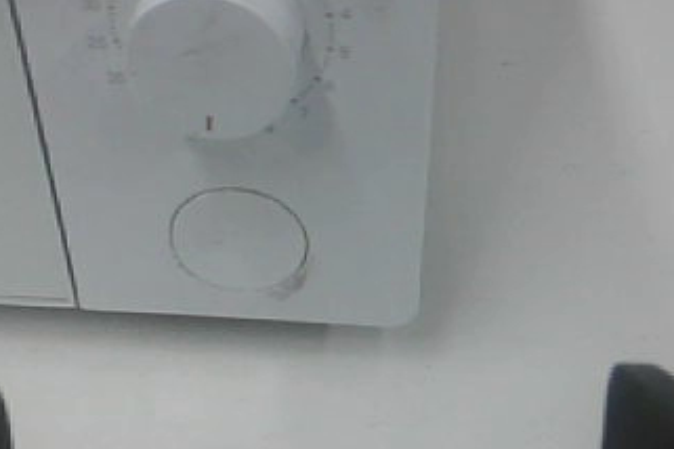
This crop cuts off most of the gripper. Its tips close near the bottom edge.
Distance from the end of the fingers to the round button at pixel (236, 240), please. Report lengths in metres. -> 0.146 metres
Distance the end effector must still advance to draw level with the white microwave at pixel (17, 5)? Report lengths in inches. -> 5.1 inches
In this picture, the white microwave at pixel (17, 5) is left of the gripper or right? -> left
